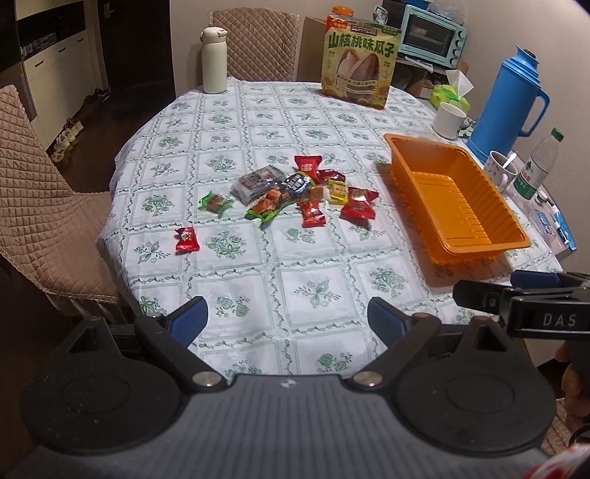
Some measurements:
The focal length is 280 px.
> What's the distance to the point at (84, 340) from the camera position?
6.8cm
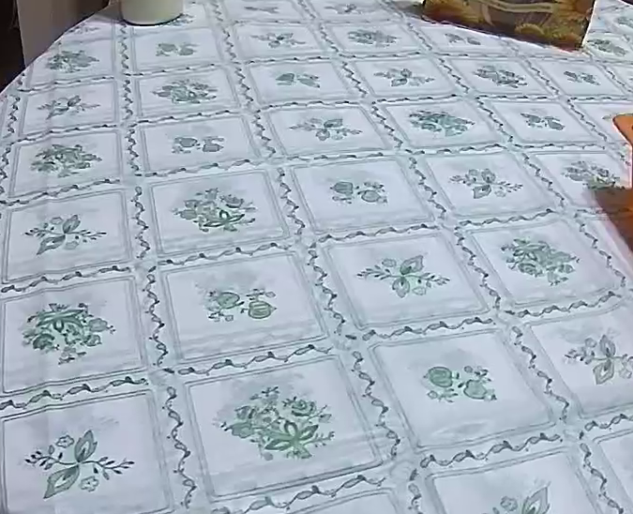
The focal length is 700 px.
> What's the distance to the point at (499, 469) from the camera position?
32.9cm
